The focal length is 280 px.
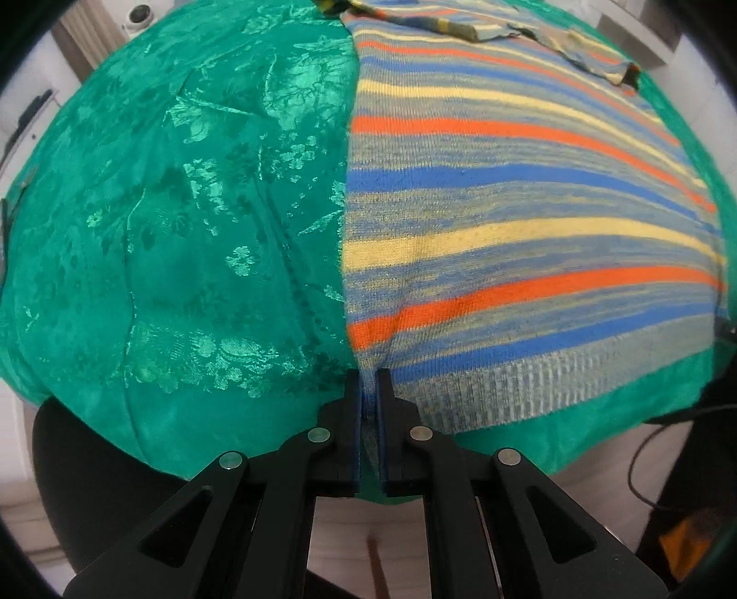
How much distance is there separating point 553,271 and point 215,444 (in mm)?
145

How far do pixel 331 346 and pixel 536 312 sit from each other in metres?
0.071

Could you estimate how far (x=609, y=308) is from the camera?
82mm

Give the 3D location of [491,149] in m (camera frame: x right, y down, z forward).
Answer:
(0.050, -0.061, 0.092)

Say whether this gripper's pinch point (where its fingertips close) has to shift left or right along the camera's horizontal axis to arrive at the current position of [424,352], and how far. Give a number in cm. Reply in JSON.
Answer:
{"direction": "right", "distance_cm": 1.9}

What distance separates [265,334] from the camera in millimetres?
93

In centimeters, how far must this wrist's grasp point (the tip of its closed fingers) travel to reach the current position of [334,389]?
4.3

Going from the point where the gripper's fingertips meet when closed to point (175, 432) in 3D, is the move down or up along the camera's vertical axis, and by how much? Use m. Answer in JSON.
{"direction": "down", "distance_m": 0.021}

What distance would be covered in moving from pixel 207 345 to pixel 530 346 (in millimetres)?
118

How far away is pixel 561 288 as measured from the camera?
0.085m

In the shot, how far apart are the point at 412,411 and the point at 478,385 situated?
0.026 m

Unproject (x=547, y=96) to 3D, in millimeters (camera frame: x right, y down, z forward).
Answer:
(100, -114, 99)

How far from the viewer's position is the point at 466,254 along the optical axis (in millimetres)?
88

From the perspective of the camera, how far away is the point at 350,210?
0.091 meters

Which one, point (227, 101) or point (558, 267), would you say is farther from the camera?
point (227, 101)

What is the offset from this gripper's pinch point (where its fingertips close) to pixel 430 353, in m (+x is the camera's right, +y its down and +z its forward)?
(0.022, -0.019, -0.041)

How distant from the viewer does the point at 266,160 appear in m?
0.099

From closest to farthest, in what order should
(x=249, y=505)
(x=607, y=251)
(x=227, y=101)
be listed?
1. (x=249, y=505)
2. (x=607, y=251)
3. (x=227, y=101)

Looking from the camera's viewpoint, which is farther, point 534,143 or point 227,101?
point 227,101

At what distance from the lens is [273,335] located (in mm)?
91

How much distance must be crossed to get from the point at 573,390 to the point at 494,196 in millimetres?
79

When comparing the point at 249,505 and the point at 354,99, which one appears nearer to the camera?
the point at 249,505

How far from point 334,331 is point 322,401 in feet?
0.077

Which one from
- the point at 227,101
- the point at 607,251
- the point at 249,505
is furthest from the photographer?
the point at 227,101

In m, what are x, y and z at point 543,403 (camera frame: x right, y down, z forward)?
(0.065, 0.036, 0.084)

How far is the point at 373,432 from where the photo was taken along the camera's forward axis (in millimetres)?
87

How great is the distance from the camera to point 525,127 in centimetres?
9.4
